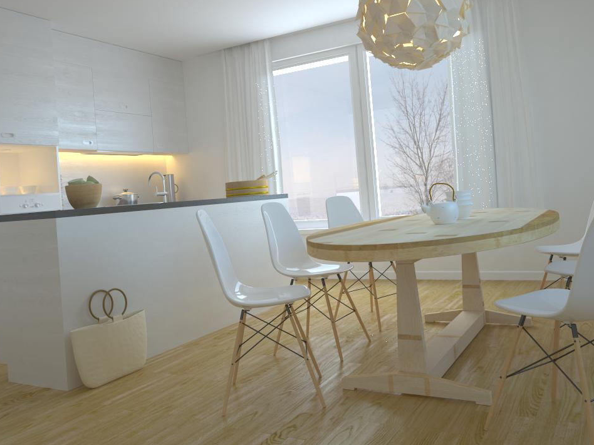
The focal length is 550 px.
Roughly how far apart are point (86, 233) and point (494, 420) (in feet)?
7.40

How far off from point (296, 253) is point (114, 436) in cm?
157

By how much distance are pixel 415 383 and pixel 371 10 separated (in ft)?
6.18

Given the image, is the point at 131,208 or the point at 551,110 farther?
the point at 551,110

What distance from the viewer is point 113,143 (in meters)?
5.85

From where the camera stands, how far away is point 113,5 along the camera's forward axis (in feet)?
15.5

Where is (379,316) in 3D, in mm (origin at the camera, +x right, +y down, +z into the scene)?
(545, 618, 3715)

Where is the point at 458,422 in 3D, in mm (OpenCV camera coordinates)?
(632, 777, 2218)

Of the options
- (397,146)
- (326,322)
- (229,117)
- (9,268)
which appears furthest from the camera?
(229,117)

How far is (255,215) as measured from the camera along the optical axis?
457 cm

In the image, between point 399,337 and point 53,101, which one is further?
point 53,101

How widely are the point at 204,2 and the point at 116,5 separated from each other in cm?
76

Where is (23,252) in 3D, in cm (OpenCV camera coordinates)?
(-151, 16, 310)

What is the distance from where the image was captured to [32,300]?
3.09 m

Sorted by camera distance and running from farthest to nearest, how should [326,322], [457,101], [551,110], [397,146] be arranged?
[397,146]
[457,101]
[551,110]
[326,322]

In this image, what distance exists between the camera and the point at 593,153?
4.67 meters

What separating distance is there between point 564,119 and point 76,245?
13.3 feet

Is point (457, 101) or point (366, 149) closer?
point (457, 101)

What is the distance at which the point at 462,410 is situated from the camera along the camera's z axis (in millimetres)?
2326

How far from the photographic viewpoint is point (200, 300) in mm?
3929

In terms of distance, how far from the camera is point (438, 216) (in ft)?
9.16

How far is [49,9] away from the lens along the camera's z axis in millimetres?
4698

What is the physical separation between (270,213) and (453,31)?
1.50 meters
